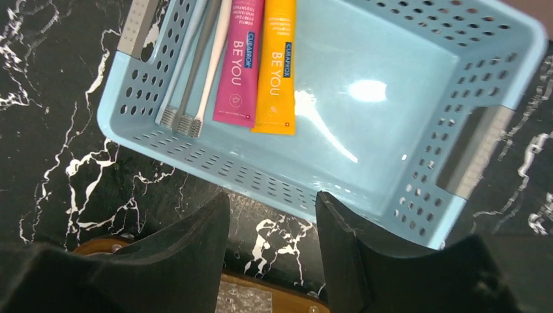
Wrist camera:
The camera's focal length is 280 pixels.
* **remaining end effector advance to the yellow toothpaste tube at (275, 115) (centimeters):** 13.8
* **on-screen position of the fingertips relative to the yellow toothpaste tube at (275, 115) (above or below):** below
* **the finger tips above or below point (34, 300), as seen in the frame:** above
